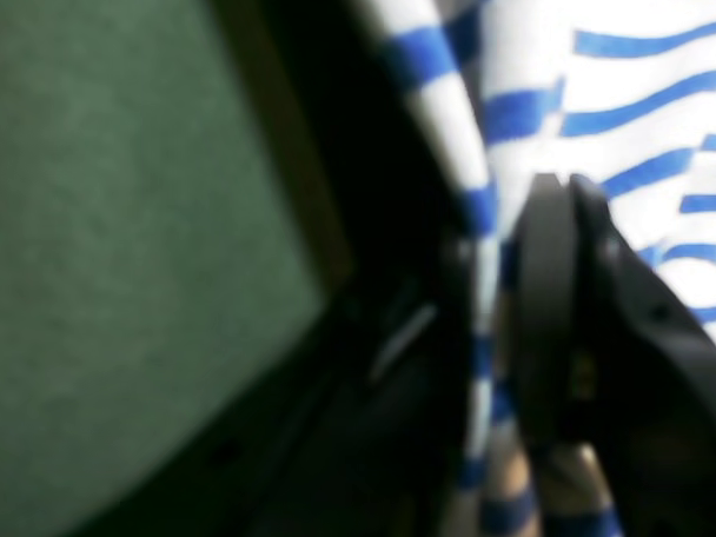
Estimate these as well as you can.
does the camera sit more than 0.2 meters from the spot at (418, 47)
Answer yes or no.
No.

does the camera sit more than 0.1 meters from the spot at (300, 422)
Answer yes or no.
No.

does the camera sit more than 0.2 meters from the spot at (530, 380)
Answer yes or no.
No.

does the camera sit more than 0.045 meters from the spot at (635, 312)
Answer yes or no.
Yes.

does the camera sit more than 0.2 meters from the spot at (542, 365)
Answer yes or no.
No.

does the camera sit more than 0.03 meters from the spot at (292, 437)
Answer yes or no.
Yes.

